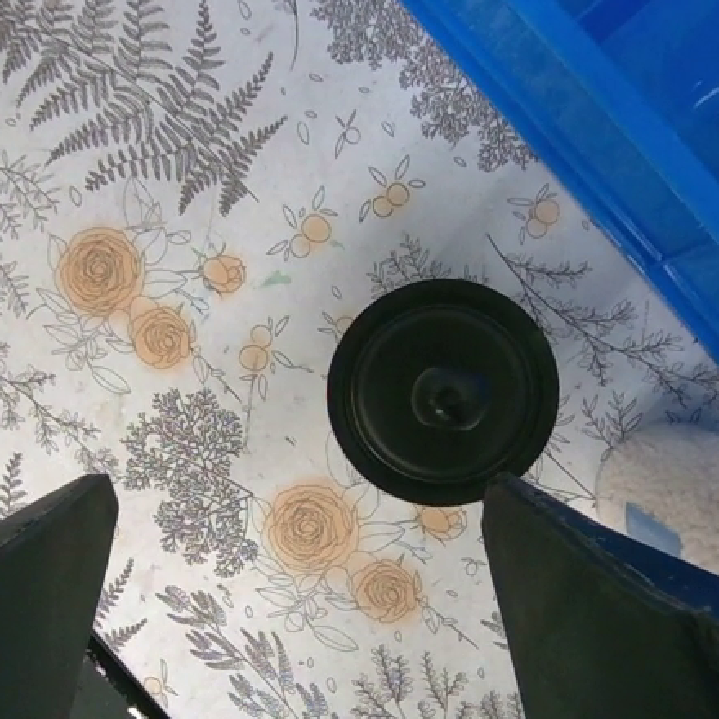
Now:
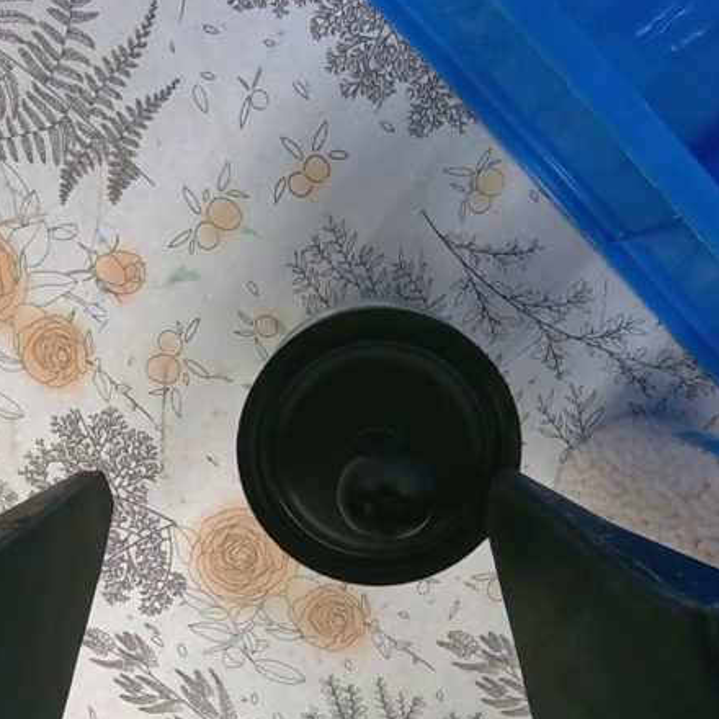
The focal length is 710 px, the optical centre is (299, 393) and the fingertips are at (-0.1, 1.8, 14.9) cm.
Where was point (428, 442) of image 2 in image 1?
[486, 384]
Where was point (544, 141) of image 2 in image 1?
[597, 177]
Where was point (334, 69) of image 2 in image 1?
[417, 113]
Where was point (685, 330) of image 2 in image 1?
[717, 345]
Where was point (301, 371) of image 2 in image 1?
[370, 339]
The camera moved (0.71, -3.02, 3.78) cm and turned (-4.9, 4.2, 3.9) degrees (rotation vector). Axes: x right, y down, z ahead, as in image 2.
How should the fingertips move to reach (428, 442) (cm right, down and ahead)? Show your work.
Same point in image 1: (486, 384)
Lens distortion: small
Corrected for the turn = (486, 384) rotated by (4.9, -4.2, -3.9) degrees = (429, 313)
Disparity in y = 313 - 442 = -129 px
Pixels from centre = 313 - 393 = -80 px
Depth = (focal length · move down - pixels from centre · move ahead) / disparity = (710 · (-3.02) - (-80) · 3.78) / (-129) = (-2144.2 - (-302.4)) / (-129) = -1841.8 / (-129) = 14.3 cm
Right of the camera = (x - centre x) · depth / focal length = (428 - 299) · 14.3 / 710 = 2.6 cm
Down from the camera = (y - centre y) · depth / focal length = (442 - 393) · 14.3 / 710 = 1.0 cm
From the fingertips = (right, down, depth) - fingertips = (2.6, 1.0, 14.3) - (-0.1, 1.8, 14.9) = (2.7, -0.8, -0.6) cm
Is that point where the fingertips would close? maybe
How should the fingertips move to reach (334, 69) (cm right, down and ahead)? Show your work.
Same point in image 1: (417, 113)
Lens distortion: small
Corrected for the turn = (417, 113) rotated by (4.9, -4.2, -3.9) degrees = (346, 37)
Disparity in y = 37 - 69 = -32 px
Pixels from centre = 37 - 393 = -356 px
Depth = (focal length · move down - pixels from centre · move ahead) / disparity = (710 · (-3.02) - (-356) · 3.78) / (-32) = (-2144.2 - (-1345.68)) / (-32) = -798.52 / (-32) = 25.0 cm
Right of the camera = (x - centre x) · depth / focal length = (334 - 299) · 25.0 / 710 = 1.2 cm
Down from the camera = (y - centre y) · depth / focal length = (69 - 393) · 25.0 / 710 = -11.4 cm
From the fingertips = (right, down, depth) - fingertips = (1.2, -11.4, 25.0) - (-0.1, 1.8, 14.9) = (1.3, -13.2, 10.1) cm
Is that point where the fingertips would close? no
